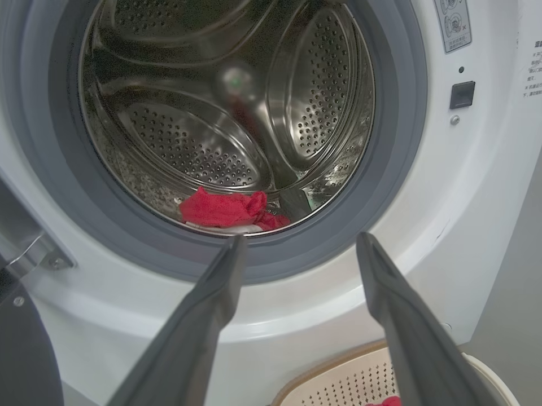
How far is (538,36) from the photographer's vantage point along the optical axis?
0.191m

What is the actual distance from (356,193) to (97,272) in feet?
0.907

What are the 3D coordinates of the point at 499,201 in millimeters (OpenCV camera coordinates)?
(251, -2, 276)

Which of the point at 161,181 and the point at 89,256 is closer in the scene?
the point at 89,256

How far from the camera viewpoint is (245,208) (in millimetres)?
363

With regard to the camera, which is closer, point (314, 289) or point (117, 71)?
point (314, 289)

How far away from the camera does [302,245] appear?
32.1 centimetres

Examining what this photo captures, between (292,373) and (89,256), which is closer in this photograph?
(89,256)

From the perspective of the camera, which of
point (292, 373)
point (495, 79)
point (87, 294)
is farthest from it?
point (292, 373)

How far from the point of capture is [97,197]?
25.6cm

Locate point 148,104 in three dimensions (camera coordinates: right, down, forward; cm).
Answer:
(-21.2, -17.1, 49.6)

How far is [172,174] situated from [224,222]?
0.724 ft

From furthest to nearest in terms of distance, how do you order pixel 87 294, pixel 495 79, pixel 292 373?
pixel 292 373 → pixel 87 294 → pixel 495 79

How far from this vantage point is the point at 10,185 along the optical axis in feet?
0.746

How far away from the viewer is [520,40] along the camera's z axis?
0.192 m

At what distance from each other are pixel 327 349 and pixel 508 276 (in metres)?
0.467

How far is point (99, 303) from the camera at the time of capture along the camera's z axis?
0.303m

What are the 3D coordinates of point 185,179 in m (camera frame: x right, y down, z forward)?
(-0.160, -0.044, 0.539)

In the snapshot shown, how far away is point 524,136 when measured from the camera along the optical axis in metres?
0.237

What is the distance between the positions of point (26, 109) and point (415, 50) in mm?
290

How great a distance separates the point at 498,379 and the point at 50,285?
50.5 centimetres

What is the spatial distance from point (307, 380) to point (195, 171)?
40.2 cm

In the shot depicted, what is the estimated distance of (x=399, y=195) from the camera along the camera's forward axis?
0.928 feet
